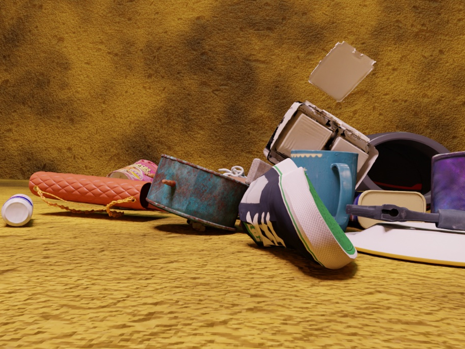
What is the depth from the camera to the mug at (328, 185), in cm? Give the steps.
Edge pixels: (343, 151), (343, 231)
True span across the line of sight ≈ 9.9 cm
Span in pixels = 231 - 151 = 80 px
Focal length ≈ 470 px
Distance = focal length · true span / span in pixels = 470 · 9.9 / 80 = 58.2 cm
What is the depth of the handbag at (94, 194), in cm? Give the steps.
Edge pixels: (29, 179), (160, 211)
True span across the line of sight ≈ 19.9 cm
Span in pixels = √((160 - 29)² + (211 - 179)²) = 135 px
Distance = focal length · true span / span in pixels = 470 · 19.9 / 135 = 69.3 cm
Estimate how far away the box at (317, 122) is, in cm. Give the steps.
Edge pixels: (345, 41), (272, 163)
True span across the line of sight ≈ 20.8 cm
Span in pixels = √((345 - 272)² + (163 - 41)²) = 142 px
Distance = focal length · true span / span in pixels = 470 · 20.8 / 142 = 68.8 cm
